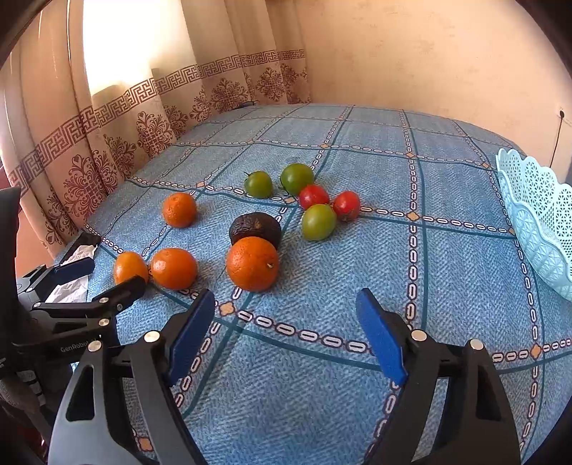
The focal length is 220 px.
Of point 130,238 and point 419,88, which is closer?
point 130,238

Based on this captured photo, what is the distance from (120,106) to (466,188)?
0.686 metres

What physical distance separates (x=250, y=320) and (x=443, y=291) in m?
0.143

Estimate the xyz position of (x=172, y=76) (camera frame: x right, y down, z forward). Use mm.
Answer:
(-299, -426, 421)

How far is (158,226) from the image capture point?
0.772 ft

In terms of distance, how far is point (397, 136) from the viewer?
0.953ft

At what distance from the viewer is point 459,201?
0.592 ft

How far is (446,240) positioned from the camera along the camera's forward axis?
154mm

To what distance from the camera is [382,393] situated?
9.4 cm

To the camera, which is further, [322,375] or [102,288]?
[102,288]

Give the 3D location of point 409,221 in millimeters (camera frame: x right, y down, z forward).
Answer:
(116, -12, 179)

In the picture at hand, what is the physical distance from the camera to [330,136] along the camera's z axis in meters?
0.318

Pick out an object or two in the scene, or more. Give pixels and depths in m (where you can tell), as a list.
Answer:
- avocado (255, 227): 0.162 m
- light blue lattice basket (536, 215)

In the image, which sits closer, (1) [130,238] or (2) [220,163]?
(1) [130,238]

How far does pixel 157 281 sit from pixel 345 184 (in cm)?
21.2

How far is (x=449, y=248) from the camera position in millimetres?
148

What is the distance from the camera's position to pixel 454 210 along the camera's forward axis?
0.572ft

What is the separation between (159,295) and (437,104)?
4.019ft
